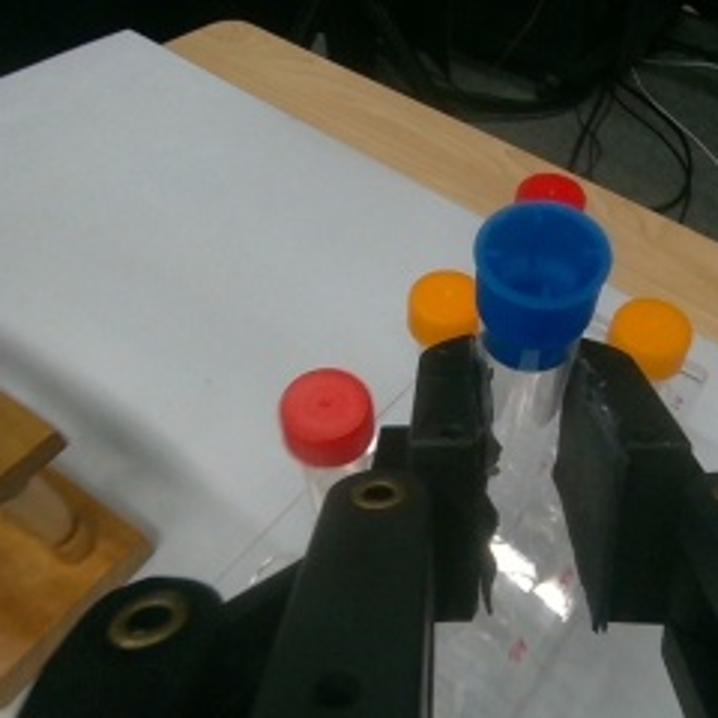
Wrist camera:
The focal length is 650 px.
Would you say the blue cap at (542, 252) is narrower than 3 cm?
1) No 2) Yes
2
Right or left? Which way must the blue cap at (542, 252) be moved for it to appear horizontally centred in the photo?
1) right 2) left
2
